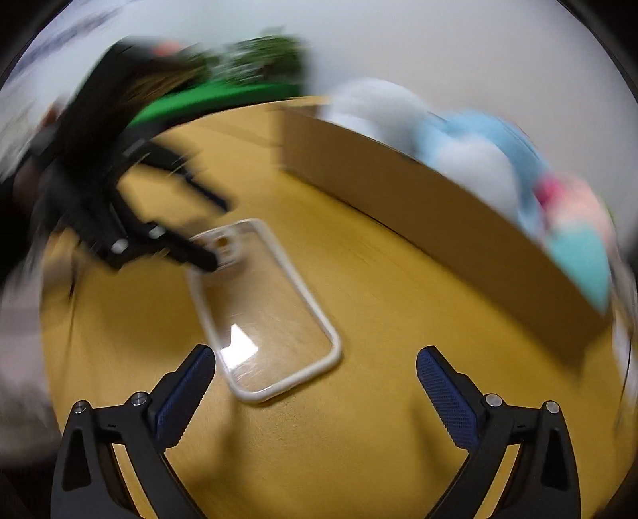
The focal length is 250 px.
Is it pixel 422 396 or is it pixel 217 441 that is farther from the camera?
pixel 422 396

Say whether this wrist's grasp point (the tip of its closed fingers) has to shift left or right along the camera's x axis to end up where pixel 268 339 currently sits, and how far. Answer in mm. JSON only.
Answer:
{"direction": "left", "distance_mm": 32}

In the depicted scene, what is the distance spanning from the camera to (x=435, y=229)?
0.193 metres

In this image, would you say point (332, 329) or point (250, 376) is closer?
point (250, 376)

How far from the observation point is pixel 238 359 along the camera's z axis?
144 millimetres

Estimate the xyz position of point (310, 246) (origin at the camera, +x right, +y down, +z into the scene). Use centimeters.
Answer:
(-0.5, -2.6, 21.5)

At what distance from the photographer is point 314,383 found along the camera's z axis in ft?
0.460

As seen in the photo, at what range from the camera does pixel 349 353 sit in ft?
0.509

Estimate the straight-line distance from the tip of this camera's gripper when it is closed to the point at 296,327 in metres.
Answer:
0.037

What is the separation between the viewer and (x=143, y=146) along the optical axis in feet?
0.468

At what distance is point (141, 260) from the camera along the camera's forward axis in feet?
0.608

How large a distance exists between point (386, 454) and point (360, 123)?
1.010 ft

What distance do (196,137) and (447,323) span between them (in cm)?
52.1

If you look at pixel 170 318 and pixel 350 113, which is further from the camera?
pixel 350 113

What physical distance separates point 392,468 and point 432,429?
0.037m

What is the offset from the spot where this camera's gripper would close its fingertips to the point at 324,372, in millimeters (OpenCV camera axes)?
(4, 24, 16)

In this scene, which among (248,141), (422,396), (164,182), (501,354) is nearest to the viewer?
(422,396)

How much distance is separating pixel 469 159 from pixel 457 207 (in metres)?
0.064

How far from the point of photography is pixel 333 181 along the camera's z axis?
0.802 ft

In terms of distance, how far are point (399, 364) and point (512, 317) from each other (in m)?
0.132

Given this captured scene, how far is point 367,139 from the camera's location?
18.4 cm

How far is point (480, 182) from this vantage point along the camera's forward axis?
6.85 inches

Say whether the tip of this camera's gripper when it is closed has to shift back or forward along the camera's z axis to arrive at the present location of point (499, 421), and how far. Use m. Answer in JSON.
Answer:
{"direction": "back", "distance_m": 0.078}

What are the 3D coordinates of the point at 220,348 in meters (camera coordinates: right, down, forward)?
(-0.062, 0.047, 0.147)

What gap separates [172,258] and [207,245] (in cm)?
4.9

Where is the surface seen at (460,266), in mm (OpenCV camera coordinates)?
(130, -8, 194)

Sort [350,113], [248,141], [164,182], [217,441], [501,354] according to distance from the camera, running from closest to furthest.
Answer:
1. [217,441]
2. [501,354]
3. [350,113]
4. [164,182]
5. [248,141]
